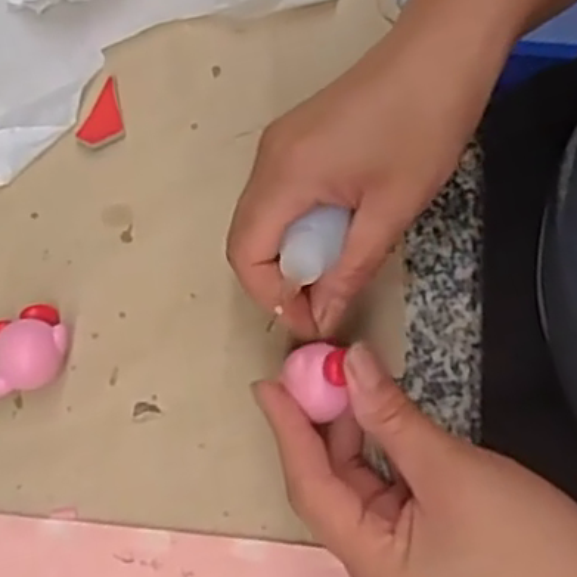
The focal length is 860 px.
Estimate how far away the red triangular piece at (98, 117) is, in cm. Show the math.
Edge pixels: (115, 78), (79, 143)
Physical span ≈ 3.5 cm
Apparent span = √((115 − 79)² + (143 − 78)²) = 74 px
Depth = focal length × physical span ÷ apparent span = 860 × 3.5 ÷ 74 = 40.7 cm
